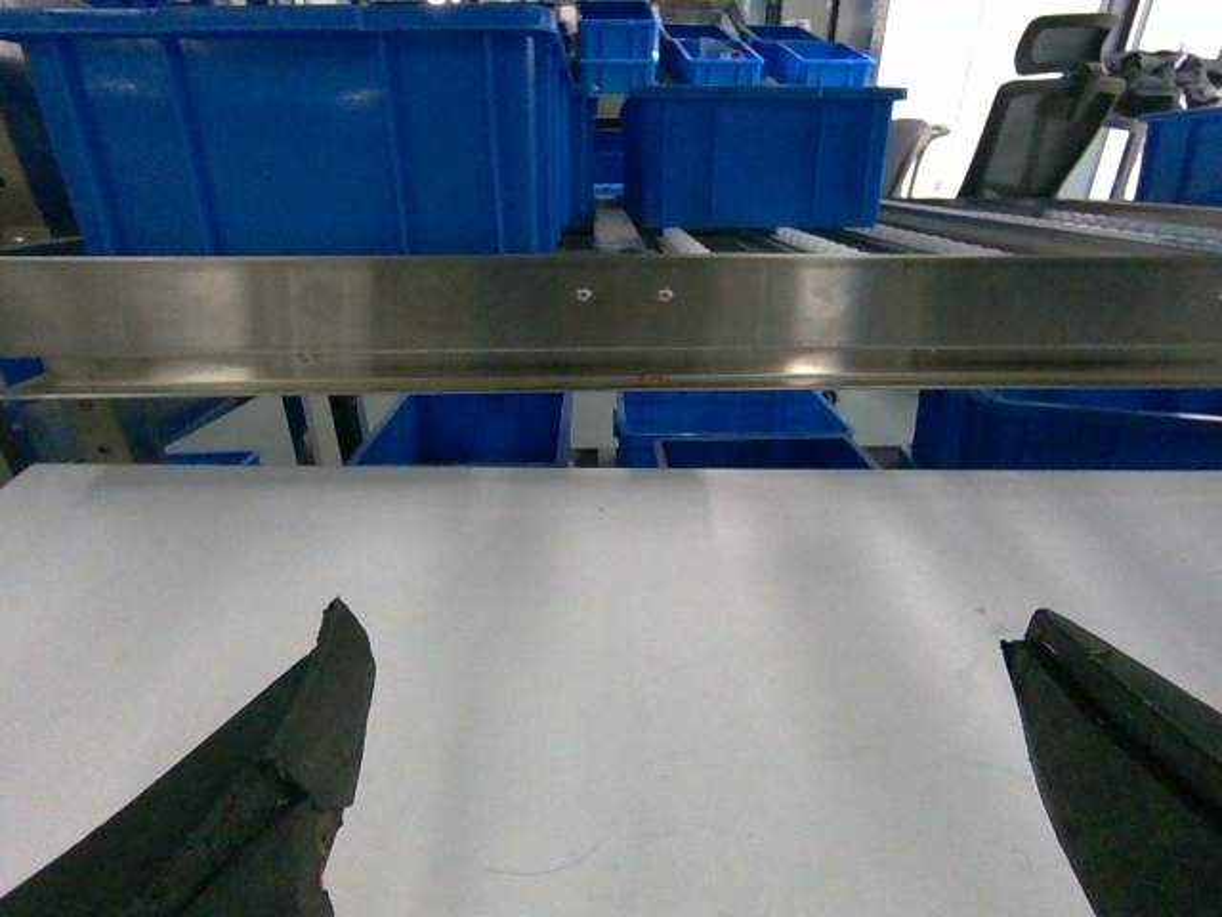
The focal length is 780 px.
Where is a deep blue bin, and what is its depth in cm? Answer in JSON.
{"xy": [728, 157], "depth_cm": 96.1}
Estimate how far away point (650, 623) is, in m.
0.486
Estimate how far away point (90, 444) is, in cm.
74.4
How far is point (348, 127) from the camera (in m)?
0.500
